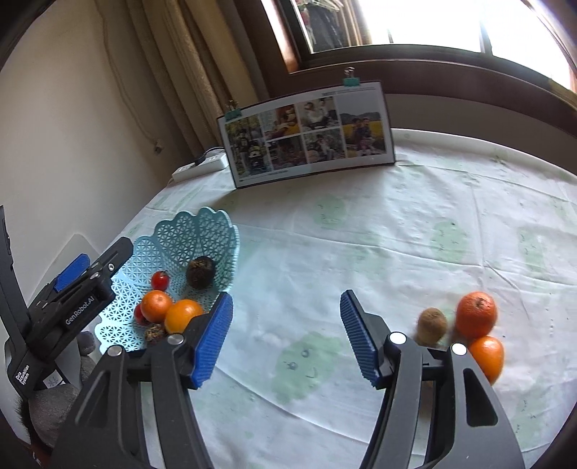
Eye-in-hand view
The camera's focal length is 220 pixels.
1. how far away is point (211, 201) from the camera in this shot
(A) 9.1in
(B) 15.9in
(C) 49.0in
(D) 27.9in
(B) 15.9in
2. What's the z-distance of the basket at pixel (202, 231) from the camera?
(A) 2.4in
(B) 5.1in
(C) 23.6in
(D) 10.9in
(D) 10.9in
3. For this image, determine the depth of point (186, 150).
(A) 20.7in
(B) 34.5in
(B) 34.5in
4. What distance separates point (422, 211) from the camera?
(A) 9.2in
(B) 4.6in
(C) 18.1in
(A) 9.2in
